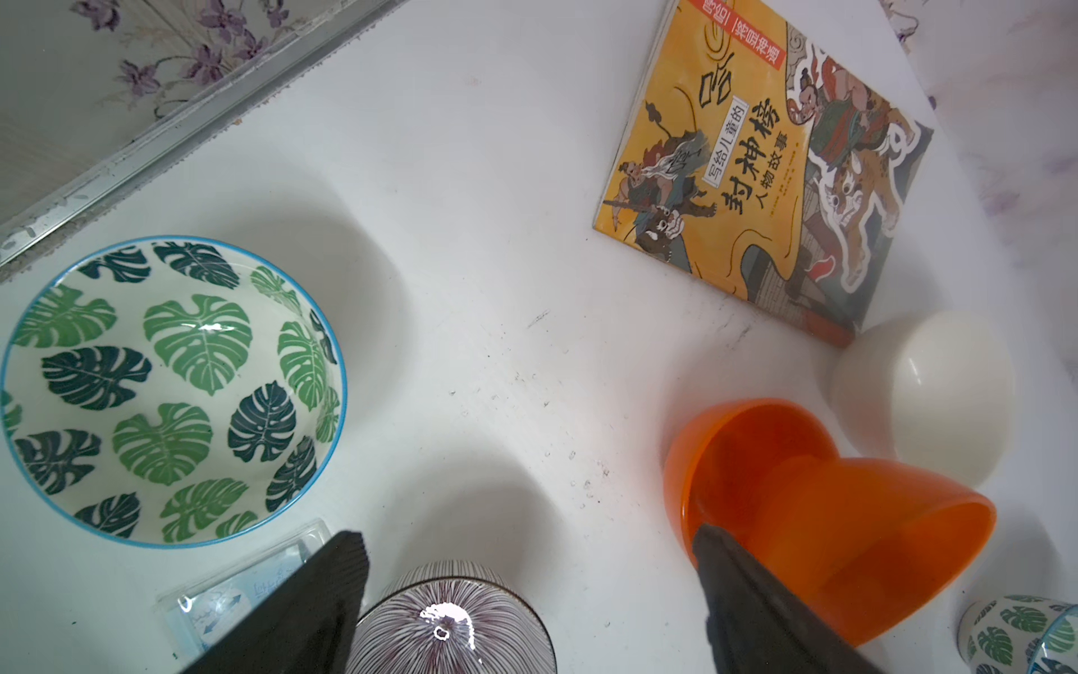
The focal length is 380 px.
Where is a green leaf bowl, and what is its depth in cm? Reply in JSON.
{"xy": [169, 391], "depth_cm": 19.1}
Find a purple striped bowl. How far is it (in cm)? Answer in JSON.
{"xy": [448, 624], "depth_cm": 22.3}
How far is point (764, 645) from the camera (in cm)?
7.0
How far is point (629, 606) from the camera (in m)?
0.26
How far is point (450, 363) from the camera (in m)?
0.23
